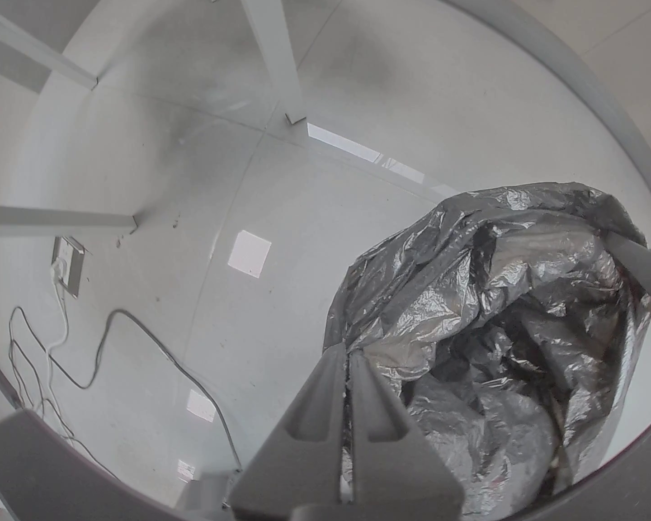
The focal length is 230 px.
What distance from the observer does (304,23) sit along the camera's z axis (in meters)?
0.290

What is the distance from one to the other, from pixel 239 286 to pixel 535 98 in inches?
26.73

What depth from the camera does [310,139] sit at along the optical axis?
321 mm

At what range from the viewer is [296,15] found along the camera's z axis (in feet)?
0.943

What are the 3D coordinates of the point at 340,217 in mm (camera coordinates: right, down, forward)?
(22, -62, 336)

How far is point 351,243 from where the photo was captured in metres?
0.340

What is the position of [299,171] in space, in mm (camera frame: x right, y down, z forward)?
(-40, -130, 327)

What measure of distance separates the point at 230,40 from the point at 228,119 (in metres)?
0.170

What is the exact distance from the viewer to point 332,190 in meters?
0.331

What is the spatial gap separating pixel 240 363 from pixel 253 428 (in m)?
0.142

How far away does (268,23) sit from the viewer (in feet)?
0.431

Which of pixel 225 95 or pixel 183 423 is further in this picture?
pixel 183 423

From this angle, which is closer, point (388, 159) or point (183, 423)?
point (388, 159)

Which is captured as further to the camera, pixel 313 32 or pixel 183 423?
pixel 183 423

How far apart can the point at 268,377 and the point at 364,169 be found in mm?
364

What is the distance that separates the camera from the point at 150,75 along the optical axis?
30.1cm

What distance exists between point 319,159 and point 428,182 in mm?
171

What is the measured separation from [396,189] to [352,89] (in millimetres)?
177

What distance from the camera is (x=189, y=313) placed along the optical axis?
1.159 feet

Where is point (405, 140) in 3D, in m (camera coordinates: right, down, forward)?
(0.124, -0.184, 0.320)

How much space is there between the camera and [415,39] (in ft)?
0.958
